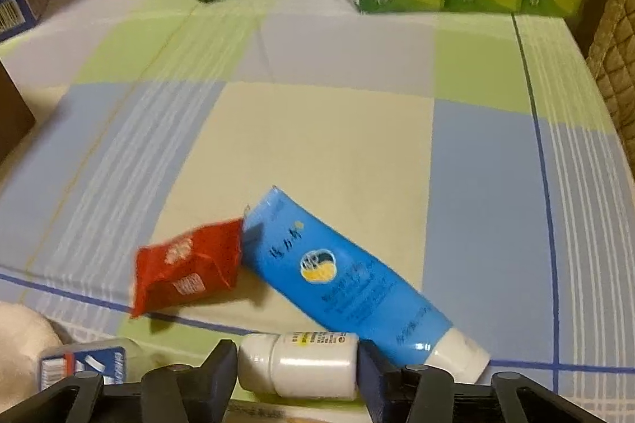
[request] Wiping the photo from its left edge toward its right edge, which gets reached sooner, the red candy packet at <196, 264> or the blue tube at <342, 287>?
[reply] the red candy packet
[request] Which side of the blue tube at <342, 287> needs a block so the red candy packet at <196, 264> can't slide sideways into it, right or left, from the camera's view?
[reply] left
